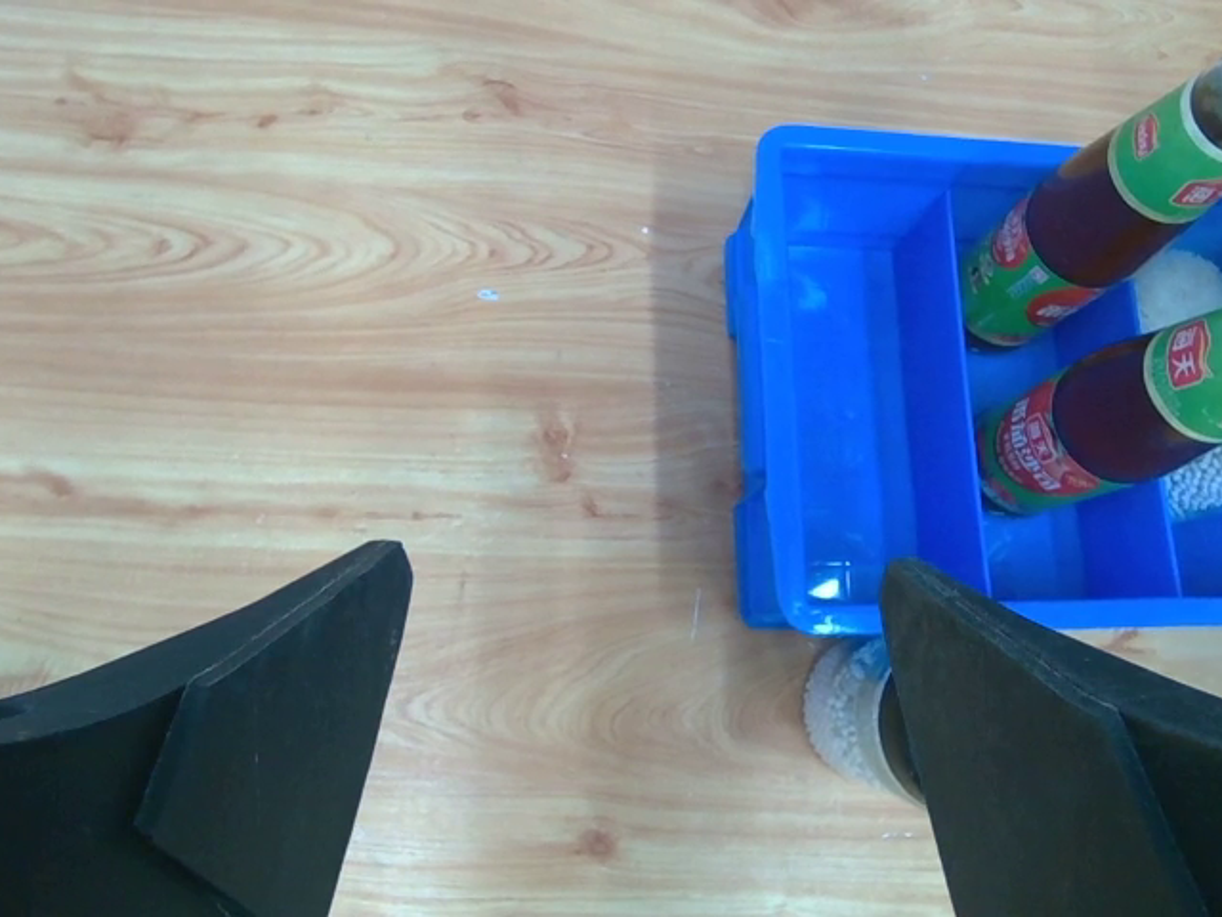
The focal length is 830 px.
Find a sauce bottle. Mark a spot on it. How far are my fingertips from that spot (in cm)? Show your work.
Where the fingertips would meet: pixel (640, 570), depth: about 14.9 cm
Sauce bottle: pixel (1110, 209), depth: about 29.0 cm
Ahead = object depth - fingertip depth = 29.0 - 14.9 = 14.1 cm
Right of the fingertips: about 16.6 cm
Down from the fingertips: about -11.0 cm
Distance = sqrt(ahead^2 + right^2 + down^2) = sqrt(14.1^2 + 16.6^2 + (-11.0)^2) = 24.4 cm
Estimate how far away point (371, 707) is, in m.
0.13
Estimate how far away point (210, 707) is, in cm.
8.4
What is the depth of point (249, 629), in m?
0.10
